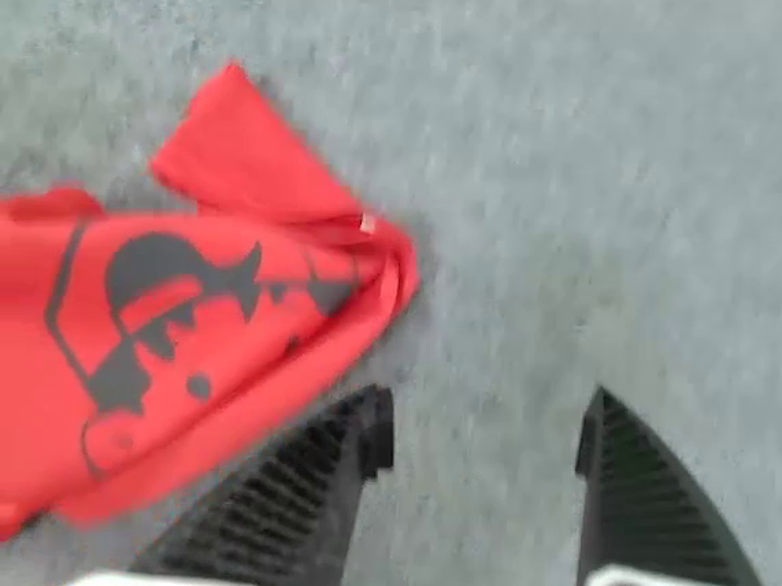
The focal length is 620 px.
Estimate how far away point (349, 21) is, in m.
0.34
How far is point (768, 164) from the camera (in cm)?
40.6
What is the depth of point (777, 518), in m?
0.37
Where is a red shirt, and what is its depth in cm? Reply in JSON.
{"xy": [177, 332], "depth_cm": 24.5}
